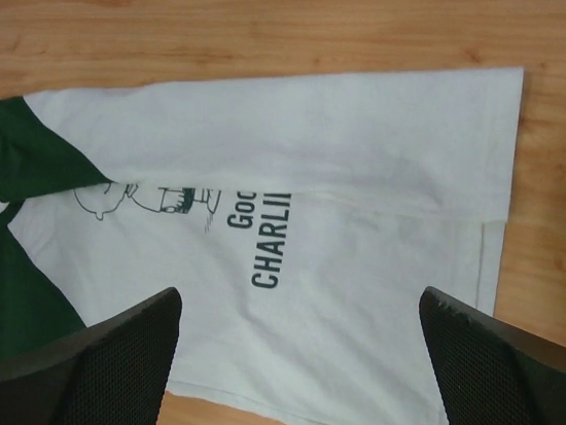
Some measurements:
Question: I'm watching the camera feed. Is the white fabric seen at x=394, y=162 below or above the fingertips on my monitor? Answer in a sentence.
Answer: In the image, the white fabric seen at x=394, y=162 is above the fingertips.

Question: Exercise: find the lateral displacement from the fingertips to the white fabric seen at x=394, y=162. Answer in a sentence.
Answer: Compared with the fingertips, the white fabric seen at x=394, y=162 sits off to the side by 84 millimetres to the right.

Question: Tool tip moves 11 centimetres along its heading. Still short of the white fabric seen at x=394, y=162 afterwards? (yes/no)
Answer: yes

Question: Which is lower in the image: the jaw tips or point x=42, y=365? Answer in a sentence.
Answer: In the image, point x=42, y=365 appears lower than the jaw tips.

